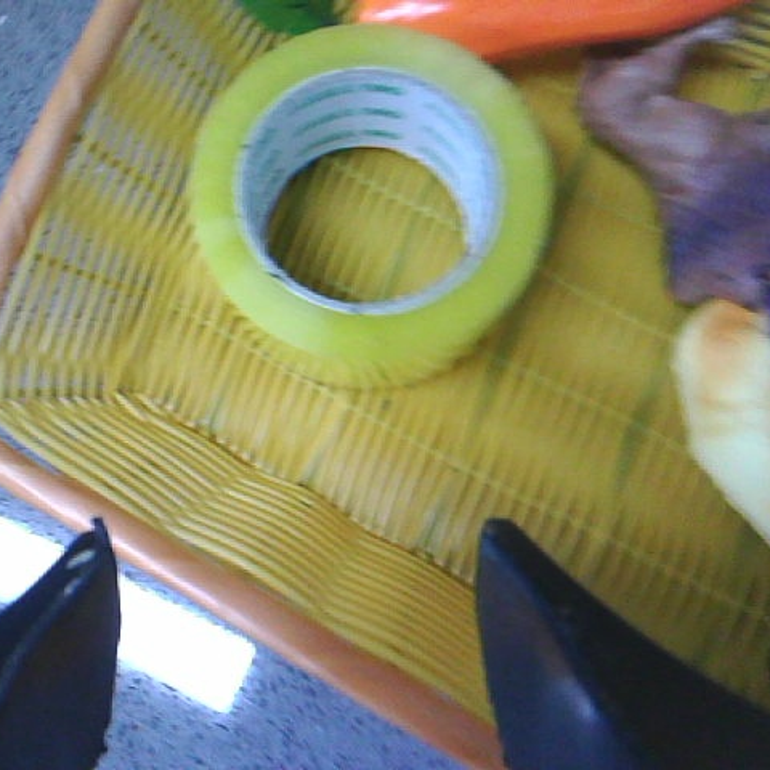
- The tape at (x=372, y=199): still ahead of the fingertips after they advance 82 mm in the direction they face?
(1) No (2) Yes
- (2)
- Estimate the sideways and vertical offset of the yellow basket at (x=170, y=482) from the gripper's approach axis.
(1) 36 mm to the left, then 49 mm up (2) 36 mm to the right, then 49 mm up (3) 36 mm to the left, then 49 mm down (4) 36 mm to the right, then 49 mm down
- (3)
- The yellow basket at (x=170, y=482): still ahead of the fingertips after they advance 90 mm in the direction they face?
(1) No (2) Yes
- (2)
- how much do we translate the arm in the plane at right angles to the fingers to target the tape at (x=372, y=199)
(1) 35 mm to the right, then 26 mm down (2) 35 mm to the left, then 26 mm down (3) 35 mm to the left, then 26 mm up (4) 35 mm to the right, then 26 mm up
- (4)
